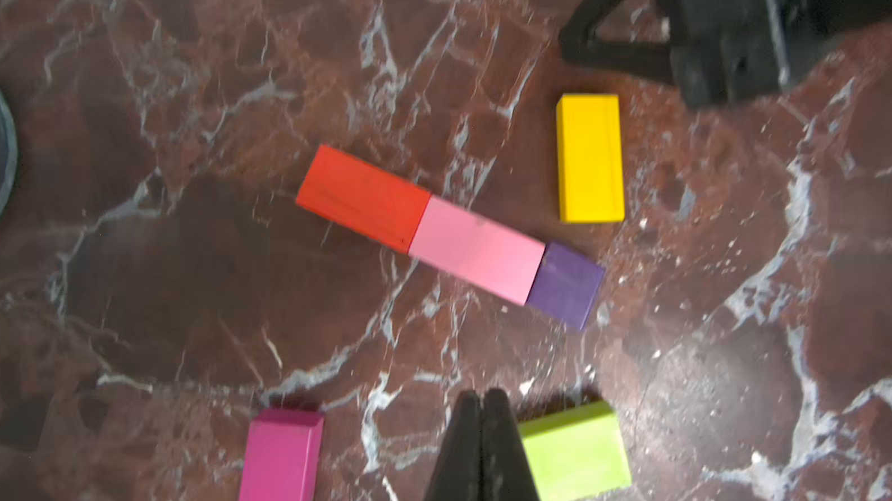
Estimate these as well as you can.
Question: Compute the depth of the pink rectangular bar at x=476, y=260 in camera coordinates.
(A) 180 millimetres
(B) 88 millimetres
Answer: A

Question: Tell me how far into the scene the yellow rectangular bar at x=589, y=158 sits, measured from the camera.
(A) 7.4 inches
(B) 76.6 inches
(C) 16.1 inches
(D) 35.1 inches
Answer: A

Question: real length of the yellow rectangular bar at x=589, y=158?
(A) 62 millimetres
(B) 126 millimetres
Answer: A

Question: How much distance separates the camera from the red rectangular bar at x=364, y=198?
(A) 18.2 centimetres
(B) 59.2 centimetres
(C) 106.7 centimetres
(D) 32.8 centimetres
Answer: A

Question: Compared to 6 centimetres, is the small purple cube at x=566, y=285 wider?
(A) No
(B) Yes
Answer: A

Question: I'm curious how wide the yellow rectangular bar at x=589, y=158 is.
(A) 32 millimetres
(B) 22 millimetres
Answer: A

